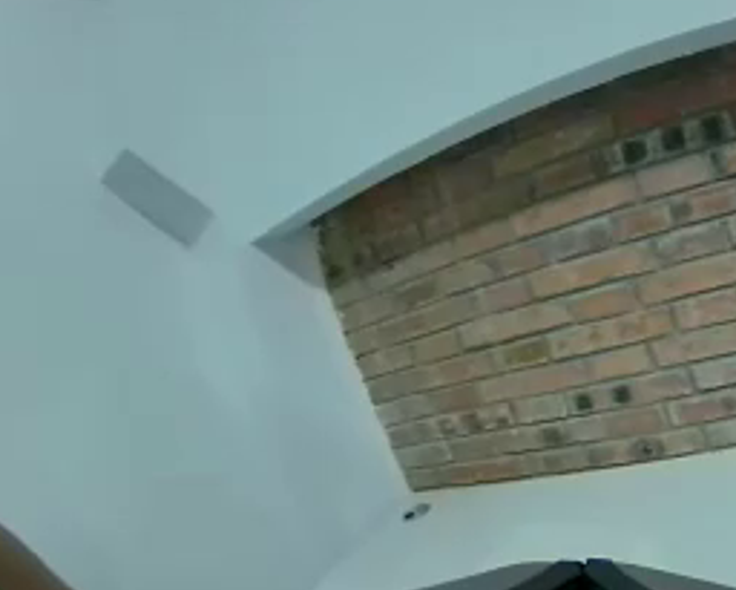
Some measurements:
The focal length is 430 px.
[request] What's the straight distance from the spot at pixel (392, 473) over to the spot at pixel (395, 128)?
(a) 54.5 inches
(b) 30.5 inches
(c) 17.1 inches
(d) 97.4 inches
[reply] b
[request] What's the spatial distance between the spot at pixel (409, 84) and the spot at pixel (418, 571)?
(a) 16.0 inches
(b) 32.0 inches
(c) 127.4 inches
(d) 63.9 inches
[reply] b
[request] Camera-wise, the spot at pixel (602, 292) or the spot at pixel (274, 151), which is closer?
(a) the spot at pixel (274, 151)
(b) the spot at pixel (602, 292)
[reply] b
[request] What's the depth of the spot at pixel (409, 84) in this frame?
(a) 44.0 inches
(b) 27.5 inches
[reply] b
[request] What is the distance between the spot at pixel (602, 292) and the spot at pixel (513, 496), measured point to point?
(a) 8.4 inches
(b) 18.0 inches
[reply] b
